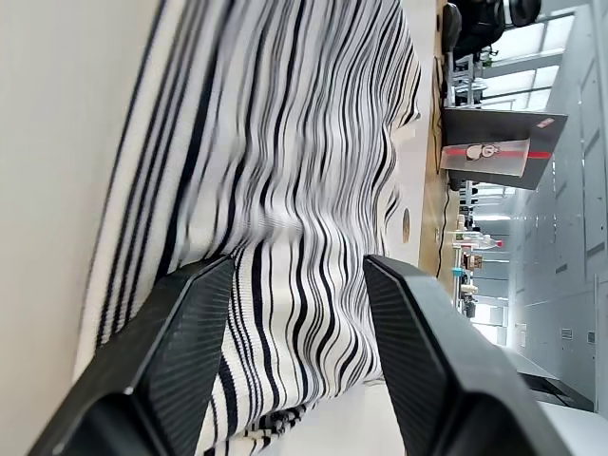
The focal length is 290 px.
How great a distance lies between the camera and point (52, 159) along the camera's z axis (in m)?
0.060

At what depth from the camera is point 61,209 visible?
0.204 feet

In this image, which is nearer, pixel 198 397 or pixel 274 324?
pixel 198 397

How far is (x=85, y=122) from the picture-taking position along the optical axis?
6.4 centimetres

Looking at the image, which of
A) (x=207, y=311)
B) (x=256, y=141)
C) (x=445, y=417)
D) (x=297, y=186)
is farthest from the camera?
(x=297, y=186)

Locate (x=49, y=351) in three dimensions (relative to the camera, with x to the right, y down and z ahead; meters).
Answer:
(-0.055, 0.023, 0.062)

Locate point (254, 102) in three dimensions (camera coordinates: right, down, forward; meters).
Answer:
(-0.016, -0.049, 0.099)

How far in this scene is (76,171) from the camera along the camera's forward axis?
2.52 inches

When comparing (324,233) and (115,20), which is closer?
(115,20)

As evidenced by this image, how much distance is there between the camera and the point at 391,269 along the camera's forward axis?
0.261ft

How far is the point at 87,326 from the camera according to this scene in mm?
67

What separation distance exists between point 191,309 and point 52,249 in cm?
3.1

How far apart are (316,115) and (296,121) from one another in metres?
0.019

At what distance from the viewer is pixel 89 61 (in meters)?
0.064

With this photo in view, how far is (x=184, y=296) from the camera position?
0.221ft

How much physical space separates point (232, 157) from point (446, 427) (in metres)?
0.089

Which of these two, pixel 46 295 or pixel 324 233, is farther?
pixel 324 233

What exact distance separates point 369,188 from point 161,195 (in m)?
0.159

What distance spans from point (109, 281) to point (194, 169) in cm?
3.7

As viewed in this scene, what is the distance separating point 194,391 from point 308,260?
0.244ft

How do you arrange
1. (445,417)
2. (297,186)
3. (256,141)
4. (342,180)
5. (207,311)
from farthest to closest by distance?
(342,180), (297,186), (256,141), (207,311), (445,417)

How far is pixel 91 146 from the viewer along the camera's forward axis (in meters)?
0.066

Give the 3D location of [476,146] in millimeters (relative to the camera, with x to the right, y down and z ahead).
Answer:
(423, -239, 701)
